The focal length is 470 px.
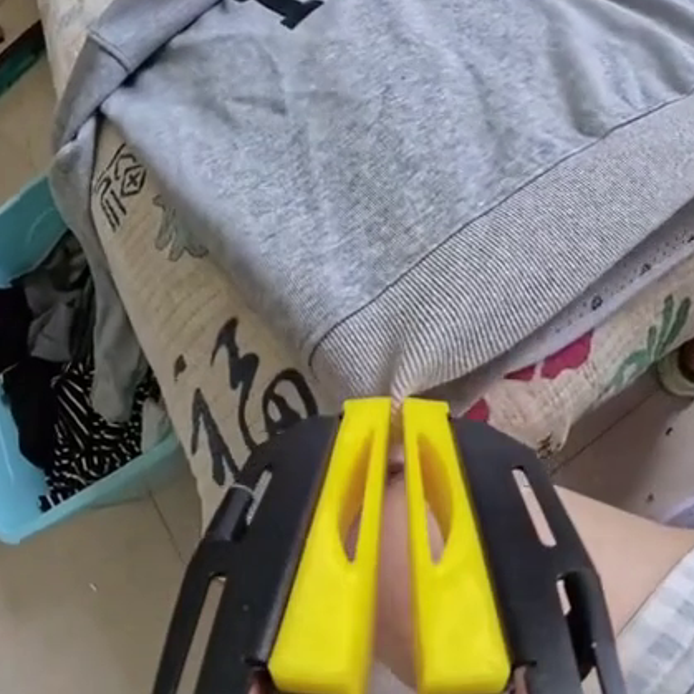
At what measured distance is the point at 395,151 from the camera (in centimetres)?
28.3

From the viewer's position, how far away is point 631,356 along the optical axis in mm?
315

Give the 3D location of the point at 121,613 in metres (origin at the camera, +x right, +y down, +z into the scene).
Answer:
(-0.444, 0.491, 0.739)

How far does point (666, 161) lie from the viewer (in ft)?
0.833

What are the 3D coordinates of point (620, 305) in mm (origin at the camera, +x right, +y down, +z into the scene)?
(179, -31, 273)

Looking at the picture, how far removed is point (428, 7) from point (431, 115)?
5.62 inches

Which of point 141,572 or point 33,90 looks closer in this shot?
point 141,572

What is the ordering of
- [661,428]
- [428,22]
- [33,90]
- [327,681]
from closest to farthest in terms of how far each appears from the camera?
[327,681], [428,22], [661,428], [33,90]

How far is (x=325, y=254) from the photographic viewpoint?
0.262m

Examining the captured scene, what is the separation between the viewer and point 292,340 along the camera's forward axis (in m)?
0.251

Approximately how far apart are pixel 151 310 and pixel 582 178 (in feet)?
0.989

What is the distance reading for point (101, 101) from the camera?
0.378m

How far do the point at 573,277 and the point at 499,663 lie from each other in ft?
0.749

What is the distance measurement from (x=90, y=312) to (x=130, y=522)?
0.392 metres

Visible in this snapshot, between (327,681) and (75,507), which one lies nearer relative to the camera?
(327,681)

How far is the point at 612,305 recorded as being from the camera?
0.265 m

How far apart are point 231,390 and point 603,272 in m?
0.231

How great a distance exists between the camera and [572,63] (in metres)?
0.286

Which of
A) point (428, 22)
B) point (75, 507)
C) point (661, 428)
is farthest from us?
point (661, 428)

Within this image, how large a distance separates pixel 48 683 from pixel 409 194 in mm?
1148

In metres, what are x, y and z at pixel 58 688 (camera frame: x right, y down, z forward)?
(-0.642, 0.695, 0.712)

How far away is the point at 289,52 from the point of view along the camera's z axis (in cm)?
33.2

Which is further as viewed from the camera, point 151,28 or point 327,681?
point 151,28
